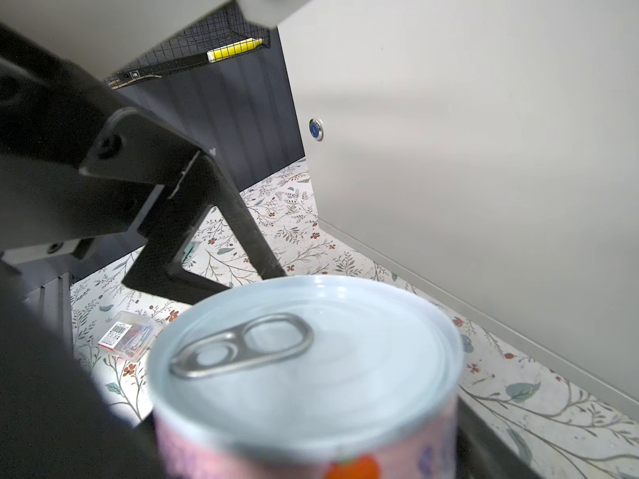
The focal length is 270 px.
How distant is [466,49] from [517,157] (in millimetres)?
78

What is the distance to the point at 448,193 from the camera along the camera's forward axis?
24.7 cm

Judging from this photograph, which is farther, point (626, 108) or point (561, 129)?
point (561, 129)

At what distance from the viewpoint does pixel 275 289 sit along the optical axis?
97 mm

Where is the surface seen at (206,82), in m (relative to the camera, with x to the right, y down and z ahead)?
(-0.248, -0.322, 0.577)

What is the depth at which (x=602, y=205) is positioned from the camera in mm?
168

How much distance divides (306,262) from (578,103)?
1.111 feet

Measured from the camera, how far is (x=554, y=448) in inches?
8.47

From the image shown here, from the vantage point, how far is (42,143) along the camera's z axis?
6.5cm

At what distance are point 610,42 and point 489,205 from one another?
0.11m

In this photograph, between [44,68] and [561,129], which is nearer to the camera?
[44,68]

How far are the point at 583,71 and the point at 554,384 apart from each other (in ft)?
0.78

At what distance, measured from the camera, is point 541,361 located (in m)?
0.26

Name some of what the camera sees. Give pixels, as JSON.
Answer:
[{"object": "pink can", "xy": [306, 360]}]

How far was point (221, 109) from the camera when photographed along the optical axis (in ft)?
2.03

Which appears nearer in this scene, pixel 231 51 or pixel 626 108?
pixel 626 108

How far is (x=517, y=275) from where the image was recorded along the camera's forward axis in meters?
0.23

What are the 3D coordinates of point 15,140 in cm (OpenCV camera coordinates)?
(-7.3, -2.2, 6.3)
